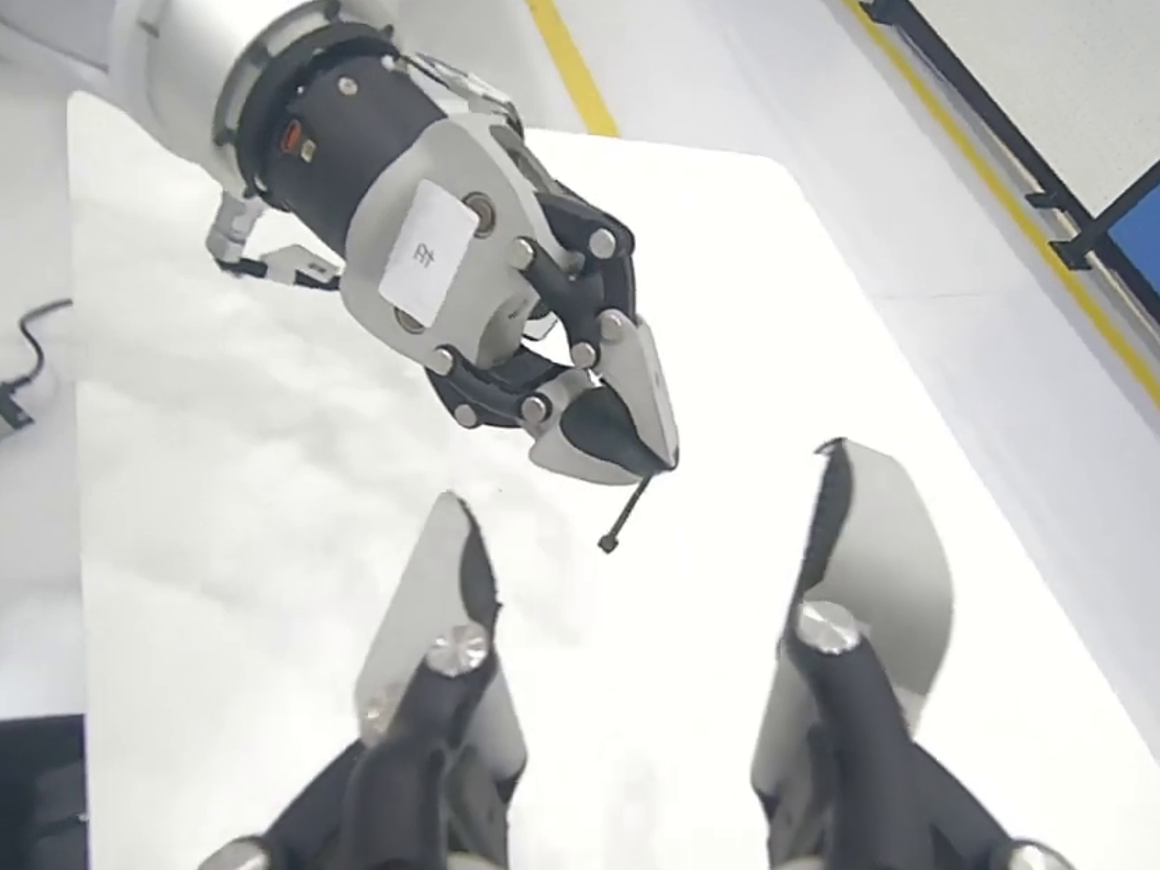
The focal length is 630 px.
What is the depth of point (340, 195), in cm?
18.1
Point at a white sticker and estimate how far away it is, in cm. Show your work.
Location: (432, 243)
Endpoints: (401, 310), (453, 195)
Size in the image = sqrt((453 - 401)^2 + (310 - 195)^2) = 126 px
Real size ≈ 3.7 cm
Distance = focal length * real size / size in the image = 630 * 3.7 / 126 = 18.5 cm
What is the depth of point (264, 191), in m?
0.193
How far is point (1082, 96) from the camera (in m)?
2.026
